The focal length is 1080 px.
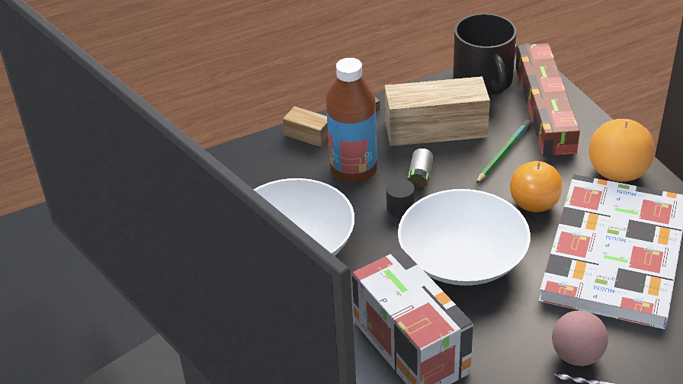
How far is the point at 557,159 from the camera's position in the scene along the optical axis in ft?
4.490

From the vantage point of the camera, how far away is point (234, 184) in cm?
74.5

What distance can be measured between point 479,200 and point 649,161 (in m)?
0.213

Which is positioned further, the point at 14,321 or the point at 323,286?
the point at 14,321

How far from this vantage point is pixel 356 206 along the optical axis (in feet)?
4.328

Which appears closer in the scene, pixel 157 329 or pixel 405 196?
pixel 157 329

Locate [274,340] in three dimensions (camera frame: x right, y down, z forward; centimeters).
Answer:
(-5.1, 11.4, 82.3)

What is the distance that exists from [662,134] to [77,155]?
45.86 inches

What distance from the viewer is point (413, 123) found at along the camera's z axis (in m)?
1.381

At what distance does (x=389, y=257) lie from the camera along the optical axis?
1.141 m

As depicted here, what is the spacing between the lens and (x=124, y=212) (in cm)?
96.5

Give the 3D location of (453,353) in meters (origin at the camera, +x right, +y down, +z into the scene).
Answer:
(0.113, 0.161, 1.082)

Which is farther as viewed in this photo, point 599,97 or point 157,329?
point 599,97

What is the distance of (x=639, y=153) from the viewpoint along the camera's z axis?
4.212 ft

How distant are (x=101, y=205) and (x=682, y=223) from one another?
26.03 inches

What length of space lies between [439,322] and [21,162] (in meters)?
1.871

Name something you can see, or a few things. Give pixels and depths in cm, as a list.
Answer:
- pencil [504, 150]: 137.1 cm
- block [437, 110]: 137.0 cm
- bowl [464, 236]: 126.7 cm
- box [546, 100]: 139.8 cm

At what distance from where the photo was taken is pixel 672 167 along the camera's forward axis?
185.2 cm
